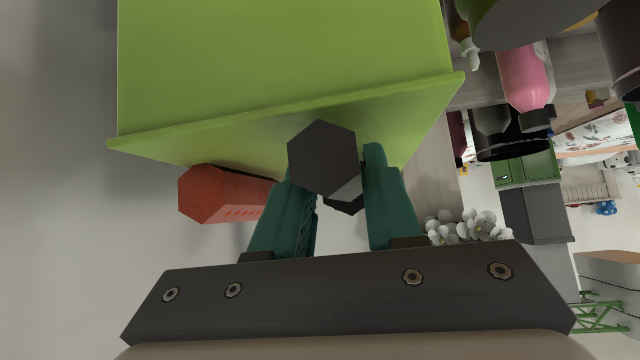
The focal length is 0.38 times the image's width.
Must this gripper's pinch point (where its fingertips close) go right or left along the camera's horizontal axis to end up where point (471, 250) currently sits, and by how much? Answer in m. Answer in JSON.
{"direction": "right", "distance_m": 0.024}

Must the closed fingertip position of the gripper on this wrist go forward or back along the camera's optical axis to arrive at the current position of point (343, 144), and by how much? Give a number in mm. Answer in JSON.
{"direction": "back", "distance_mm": 59}

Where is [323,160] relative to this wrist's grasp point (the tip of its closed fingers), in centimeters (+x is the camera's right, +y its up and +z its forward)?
(-1.0, 0.1, -5.8)

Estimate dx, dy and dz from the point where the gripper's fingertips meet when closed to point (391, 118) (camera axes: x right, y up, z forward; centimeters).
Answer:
(3.3, 3.2, 0.7)

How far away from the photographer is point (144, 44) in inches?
6.41

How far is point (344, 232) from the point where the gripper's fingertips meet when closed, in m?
0.368

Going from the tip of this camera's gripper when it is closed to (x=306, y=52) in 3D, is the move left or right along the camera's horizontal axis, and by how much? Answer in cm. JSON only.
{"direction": "left", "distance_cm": 1.8}

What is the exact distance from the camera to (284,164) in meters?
0.254

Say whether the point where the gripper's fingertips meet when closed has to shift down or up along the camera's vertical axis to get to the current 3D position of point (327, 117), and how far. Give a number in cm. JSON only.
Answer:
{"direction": "up", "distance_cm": 2.9}

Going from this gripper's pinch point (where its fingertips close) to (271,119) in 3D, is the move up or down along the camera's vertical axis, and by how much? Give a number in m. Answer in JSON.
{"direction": "up", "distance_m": 0.027}

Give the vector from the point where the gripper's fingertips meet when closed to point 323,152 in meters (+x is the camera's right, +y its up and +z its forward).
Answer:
(-0.010, 0.004, -0.058)

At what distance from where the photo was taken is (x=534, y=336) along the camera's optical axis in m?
0.044

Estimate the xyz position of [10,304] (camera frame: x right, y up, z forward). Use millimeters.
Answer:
(-222, -89, 186)

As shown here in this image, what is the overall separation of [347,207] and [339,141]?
13.4 centimetres

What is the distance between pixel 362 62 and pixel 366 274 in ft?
0.364

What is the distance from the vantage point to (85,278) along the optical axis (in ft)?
0.778

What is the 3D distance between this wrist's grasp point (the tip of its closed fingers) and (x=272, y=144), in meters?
0.059

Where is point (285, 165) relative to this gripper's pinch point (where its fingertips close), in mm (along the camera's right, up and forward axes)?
(-45, 8, 106)

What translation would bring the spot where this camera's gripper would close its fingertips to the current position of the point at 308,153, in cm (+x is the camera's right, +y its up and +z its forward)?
(-1.5, 0.4, -5.7)
